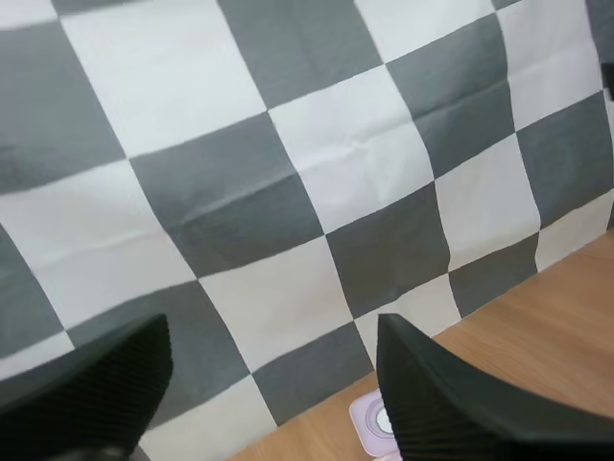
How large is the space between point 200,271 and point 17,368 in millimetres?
212

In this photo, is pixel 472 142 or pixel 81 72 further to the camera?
pixel 472 142

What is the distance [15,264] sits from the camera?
14.76 inches

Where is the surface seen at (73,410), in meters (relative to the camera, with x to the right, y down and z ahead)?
(-0.048, 0.036, 0.074)

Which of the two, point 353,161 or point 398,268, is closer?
point 353,161

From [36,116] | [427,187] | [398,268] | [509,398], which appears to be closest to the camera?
[509,398]

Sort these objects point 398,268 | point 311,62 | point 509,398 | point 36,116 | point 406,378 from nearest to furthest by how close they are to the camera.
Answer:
point 509,398
point 406,378
point 36,116
point 311,62
point 398,268

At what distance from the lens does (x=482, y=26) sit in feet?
1.491

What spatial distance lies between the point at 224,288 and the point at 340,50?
0.309 meters

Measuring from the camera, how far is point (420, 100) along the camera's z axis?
44.4cm

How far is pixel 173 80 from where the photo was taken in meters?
0.390

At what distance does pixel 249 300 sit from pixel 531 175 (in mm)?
422

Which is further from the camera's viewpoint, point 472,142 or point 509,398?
point 472,142

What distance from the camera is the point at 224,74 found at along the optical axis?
404 mm

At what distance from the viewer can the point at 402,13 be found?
445mm

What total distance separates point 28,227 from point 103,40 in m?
0.202

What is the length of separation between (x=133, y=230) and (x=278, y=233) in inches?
5.95

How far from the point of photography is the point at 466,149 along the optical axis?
471mm

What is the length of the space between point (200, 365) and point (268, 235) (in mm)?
186

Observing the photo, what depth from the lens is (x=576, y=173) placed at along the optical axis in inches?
21.37

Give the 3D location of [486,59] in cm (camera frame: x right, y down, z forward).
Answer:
(21.5, -21.3, 46.0)

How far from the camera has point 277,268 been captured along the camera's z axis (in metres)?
0.435

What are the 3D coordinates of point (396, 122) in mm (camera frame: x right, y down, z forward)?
(98, -127, 440)
